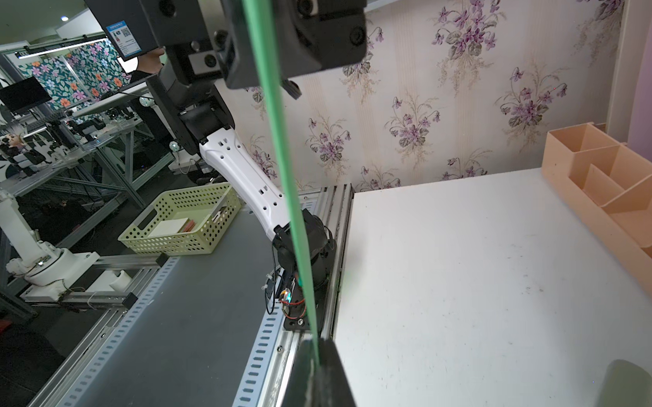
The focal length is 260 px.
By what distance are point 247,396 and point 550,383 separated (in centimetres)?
39.4

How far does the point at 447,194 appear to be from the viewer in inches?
24.12

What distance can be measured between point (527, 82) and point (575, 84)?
8.7 cm

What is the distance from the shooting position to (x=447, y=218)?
55.7 centimetres

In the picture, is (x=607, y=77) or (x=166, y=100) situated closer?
(x=166, y=100)

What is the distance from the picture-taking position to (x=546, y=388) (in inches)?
12.42

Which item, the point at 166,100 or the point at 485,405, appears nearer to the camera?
the point at 485,405

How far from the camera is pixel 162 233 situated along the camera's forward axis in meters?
0.769

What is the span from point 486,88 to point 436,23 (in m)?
0.167

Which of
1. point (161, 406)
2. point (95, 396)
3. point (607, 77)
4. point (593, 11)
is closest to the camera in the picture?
point (161, 406)

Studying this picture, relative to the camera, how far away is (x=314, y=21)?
0.118m

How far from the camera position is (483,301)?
409 mm

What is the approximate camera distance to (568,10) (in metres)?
0.485

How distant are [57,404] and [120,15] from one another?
0.796 m

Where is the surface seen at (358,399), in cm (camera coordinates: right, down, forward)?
(4.2, 24.6, 35.3)

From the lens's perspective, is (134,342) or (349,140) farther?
(349,140)

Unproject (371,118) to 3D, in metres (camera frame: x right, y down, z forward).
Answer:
(0.108, -0.192, 0.646)

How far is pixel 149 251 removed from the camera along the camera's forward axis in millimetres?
712

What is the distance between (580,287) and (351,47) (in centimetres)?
47.2

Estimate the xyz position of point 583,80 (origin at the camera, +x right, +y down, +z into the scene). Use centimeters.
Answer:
(50.3, -22.5, 54.2)

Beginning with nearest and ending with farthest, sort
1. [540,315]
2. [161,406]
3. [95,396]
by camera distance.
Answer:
[540,315] < [161,406] < [95,396]

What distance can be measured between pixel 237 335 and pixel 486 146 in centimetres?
66.8

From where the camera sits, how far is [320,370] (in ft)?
0.257
